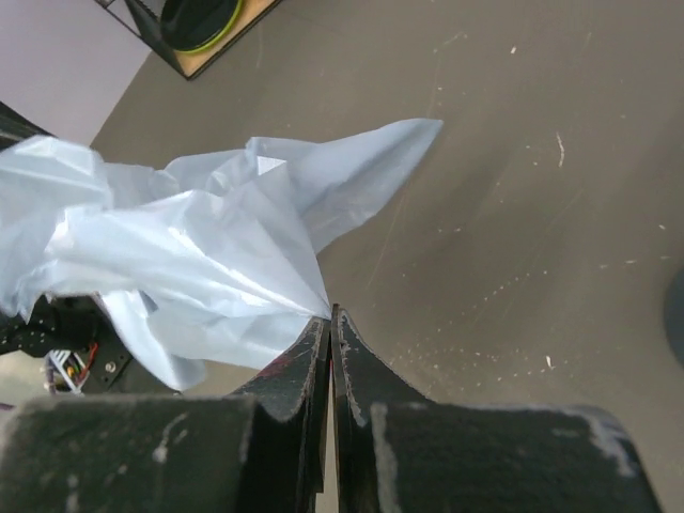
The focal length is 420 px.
Query: Find the depth of point (x=57, y=35).
A) 1312 millimetres
B) 5421 millimetres
C) 646 millimetres
D) 2667 millimetres
Result: C
Query: Please estimate how far point (x=610, y=314) lies from point (x=643, y=311).
A) 27 millimetres
B) 10 millimetres
C) 16 millimetres
Result: A
Query: Estimate the camera's range to point (x=633, y=313).
A) 384 millimetres
B) 1499 millimetres
C) 758 millimetres
D) 2961 millimetres
Result: A
Query: At what distance from the camera does point (x=106, y=107) appear?
A) 156 millimetres
B) 748 millimetres
C) 342 millimetres
Result: B
Query: Please report the distance between the lens and point (x=643, y=311).
A) 220 millimetres
B) 381 millimetres
Result: B
Query: Between point (x=610, y=314) and point (x=76, y=39), which is nearer the lens?
A) point (x=610, y=314)
B) point (x=76, y=39)
Result: A
Query: Length of the straight line joining point (x=633, y=313) and point (x=76, y=39)?
A) 853 millimetres
B) 1812 millimetres
Result: A
Query: For this image, determine the depth of point (x=457, y=234).
A) 460 millimetres
B) 734 millimetres
Result: A
